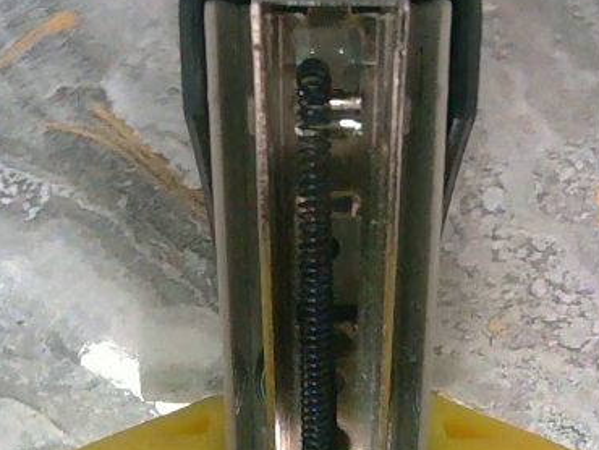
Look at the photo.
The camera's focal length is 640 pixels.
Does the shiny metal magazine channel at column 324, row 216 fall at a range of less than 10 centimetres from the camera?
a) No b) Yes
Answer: b)
